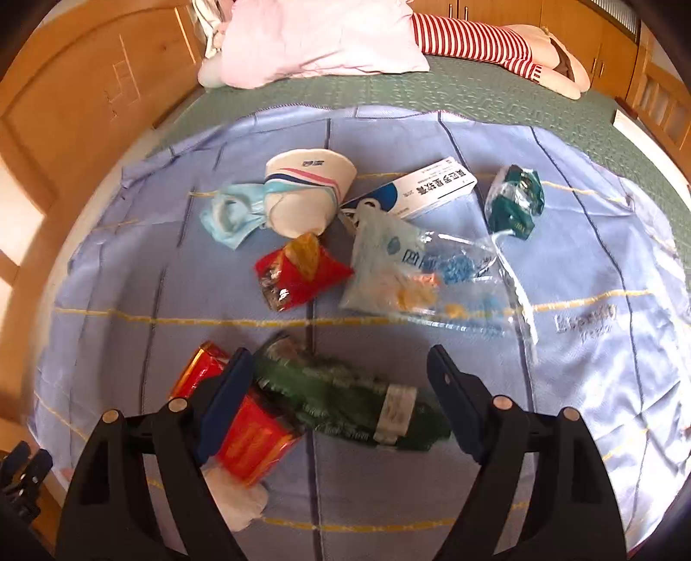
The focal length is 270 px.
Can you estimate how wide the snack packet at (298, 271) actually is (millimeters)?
44 millimeters
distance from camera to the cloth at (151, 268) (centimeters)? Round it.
24 centimeters
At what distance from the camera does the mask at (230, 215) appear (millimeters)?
222 millimeters
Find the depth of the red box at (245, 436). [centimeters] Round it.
14 centimeters
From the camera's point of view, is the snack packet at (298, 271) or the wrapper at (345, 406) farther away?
the snack packet
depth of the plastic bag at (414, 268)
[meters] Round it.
0.20 meters
